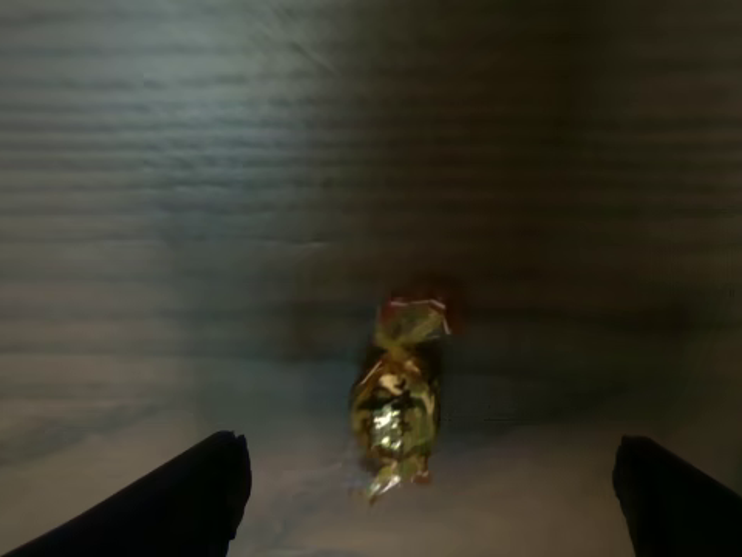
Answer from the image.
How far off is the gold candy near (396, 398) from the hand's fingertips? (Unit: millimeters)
Around 17 mm
